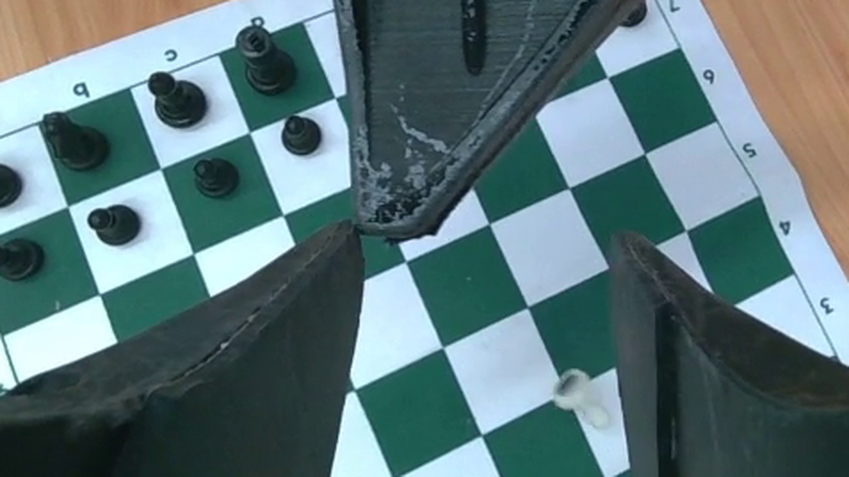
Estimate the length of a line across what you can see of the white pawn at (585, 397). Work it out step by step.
Physical span ~ 2.4 cm
Edges: (558, 382), (610, 412)
Span in pixels = sqrt((610 - 558)**2 + (412 - 382)**2) = 60 px
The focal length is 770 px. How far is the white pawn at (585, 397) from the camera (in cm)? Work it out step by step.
Depth = focal length * physical span / span in pixels = 770 * 2.4 / 60 = 30.8 cm
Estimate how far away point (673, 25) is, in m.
0.346
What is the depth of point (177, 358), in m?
0.083
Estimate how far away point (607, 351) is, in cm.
31.0
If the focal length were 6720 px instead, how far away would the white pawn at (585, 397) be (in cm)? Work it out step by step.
Depth = focal length * physical span / span in pixels = 6720 * 2.4 / 60 = 268.8 cm
